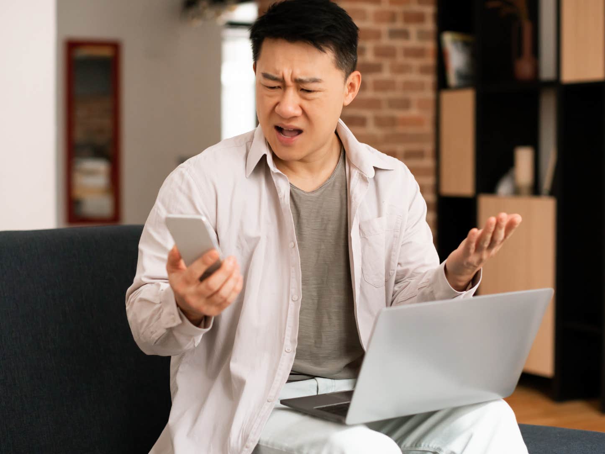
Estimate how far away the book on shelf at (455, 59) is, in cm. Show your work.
Edges: (456, 32), (459, 88)
Actual size ≈ 28.5 cm
Size in pixels = √((459 - 456)² + (88 - 32)²) = 56 px
Focal length ≈ 860 px
Depth = focal length · actual size / size in pixels = 860 · 28.5 / 56 = 437.7 cm
